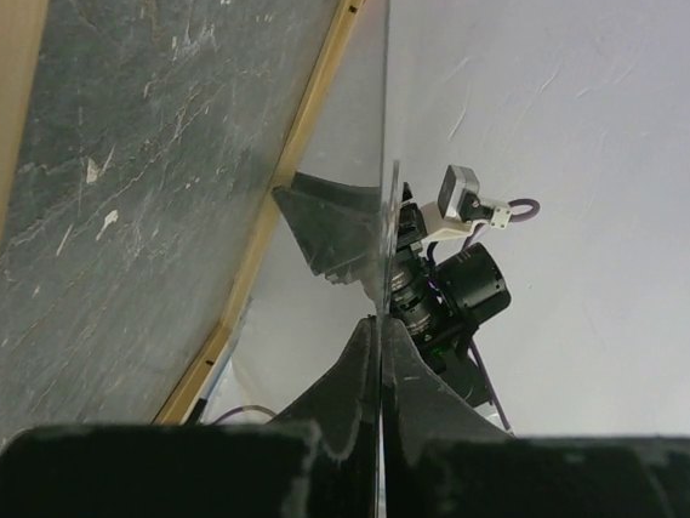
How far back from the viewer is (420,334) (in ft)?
1.68

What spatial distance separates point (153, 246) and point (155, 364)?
120 millimetres

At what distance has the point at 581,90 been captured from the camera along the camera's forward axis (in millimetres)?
629

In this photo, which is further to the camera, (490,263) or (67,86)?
(490,263)

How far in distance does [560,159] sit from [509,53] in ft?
0.50

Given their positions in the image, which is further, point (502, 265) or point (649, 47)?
point (502, 265)

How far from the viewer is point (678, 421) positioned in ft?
2.67

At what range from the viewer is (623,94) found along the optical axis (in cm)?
62.3

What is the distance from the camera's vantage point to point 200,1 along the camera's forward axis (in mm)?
150

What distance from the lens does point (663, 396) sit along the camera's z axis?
796 mm

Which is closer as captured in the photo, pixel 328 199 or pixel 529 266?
pixel 328 199

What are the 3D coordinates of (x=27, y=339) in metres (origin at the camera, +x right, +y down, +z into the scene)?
(-0.077, 0.019, 0.133)

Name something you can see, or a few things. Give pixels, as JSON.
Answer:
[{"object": "thin clear pane", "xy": [355, 114]}]

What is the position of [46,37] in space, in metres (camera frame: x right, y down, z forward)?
(-0.050, -0.038, 0.093)

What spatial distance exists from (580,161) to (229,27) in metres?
0.60

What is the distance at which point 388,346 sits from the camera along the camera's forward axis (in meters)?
0.12

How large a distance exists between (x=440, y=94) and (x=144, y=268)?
0.53 meters

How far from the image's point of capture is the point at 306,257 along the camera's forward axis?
0.48 metres
